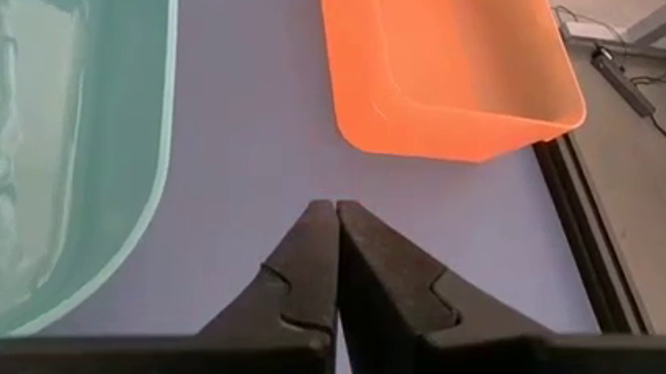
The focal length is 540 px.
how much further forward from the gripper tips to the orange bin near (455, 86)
24.6 cm ahead.
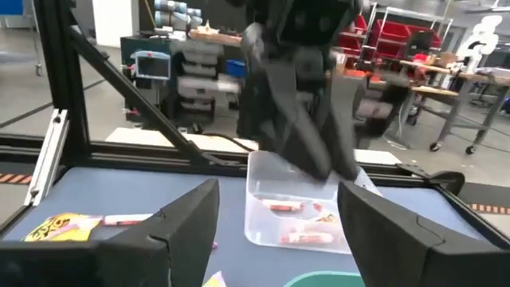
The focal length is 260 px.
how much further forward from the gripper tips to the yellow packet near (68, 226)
15.9 cm ahead.
